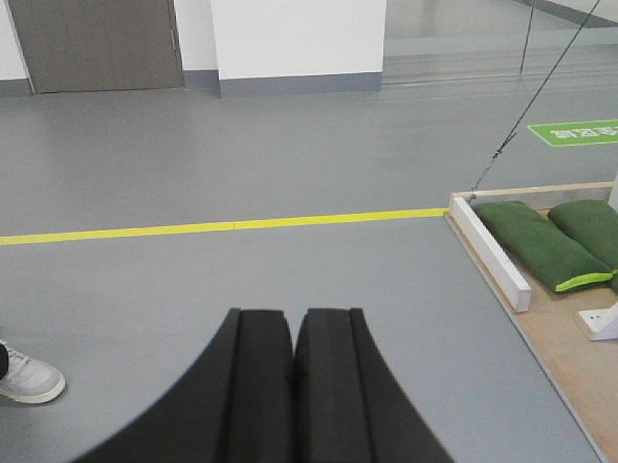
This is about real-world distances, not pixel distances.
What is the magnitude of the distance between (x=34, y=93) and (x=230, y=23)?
135.6cm

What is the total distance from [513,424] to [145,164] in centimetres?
178.7

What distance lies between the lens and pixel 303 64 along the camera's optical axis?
2963 millimetres

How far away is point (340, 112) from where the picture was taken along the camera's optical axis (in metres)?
2.762

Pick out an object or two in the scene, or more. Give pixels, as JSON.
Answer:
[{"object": "thin cable", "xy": [543, 84]}]

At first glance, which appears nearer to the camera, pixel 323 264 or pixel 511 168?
pixel 323 264

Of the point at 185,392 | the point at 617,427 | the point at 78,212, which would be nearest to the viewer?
the point at 185,392

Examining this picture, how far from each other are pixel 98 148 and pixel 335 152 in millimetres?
1133

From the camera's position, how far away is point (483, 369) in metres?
1.269

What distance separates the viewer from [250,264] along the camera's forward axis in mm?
1643

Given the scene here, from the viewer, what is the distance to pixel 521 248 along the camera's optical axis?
155.6 cm

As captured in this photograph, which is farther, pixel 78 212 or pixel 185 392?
pixel 78 212

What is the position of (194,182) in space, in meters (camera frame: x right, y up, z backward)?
(-0.475, 0.202, -2.131)

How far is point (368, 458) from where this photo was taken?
0.083 meters

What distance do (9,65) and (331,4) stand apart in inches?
77.00

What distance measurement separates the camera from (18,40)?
3010 mm

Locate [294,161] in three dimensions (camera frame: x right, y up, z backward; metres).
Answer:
(-0.063, 0.306, -2.269)

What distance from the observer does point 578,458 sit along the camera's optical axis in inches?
42.23
